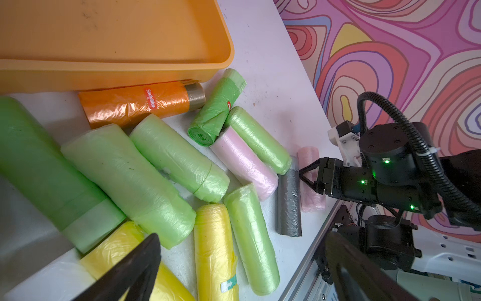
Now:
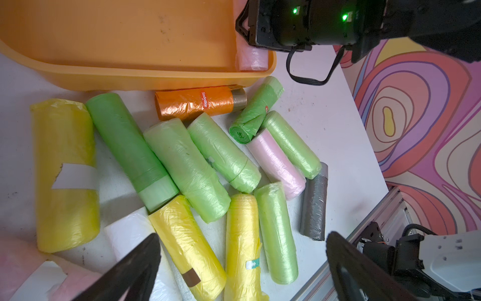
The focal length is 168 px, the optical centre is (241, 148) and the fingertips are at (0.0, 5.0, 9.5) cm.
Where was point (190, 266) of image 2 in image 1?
out of view
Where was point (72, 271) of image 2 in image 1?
out of view
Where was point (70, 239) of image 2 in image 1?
out of view
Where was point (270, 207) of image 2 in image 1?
[243, 214]
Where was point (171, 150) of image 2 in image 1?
[107, 167]
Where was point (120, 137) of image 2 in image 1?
[21, 158]
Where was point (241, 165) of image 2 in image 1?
[205, 172]
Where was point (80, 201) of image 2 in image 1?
out of view
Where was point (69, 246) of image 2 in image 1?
out of view
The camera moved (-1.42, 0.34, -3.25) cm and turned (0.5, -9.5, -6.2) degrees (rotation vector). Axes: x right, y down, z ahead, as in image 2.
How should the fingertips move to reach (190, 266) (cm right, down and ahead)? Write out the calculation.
Match in image 1: out of view, so can't triangulate
Estimated depth ≈ 20.7 cm
Right of the camera ≈ -6.3 cm
Down from the camera ≈ 13.7 cm
Offset = (right, down, depth) - fingertips = (-6.3, 13.7, 20.7) - (0.0, 5.0, 9.5) = (-6.3, 8.7, 11.2) cm
If I closed now, would that point be between the fingertips? no
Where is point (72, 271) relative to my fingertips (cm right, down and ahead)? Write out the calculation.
Match in image 1: out of view, so can't triangulate
Estimated depth ≈ 16.6 cm
Right of the camera ≈ -16.7 cm
Down from the camera ≈ 11.4 cm
Offset = (right, down, depth) - fingertips = (-16.7, 11.4, 16.6) - (0.0, 5.0, 9.5) = (-16.7, 6.4, 7.1) cm
If I closed now, would that point be between the fingertips? no
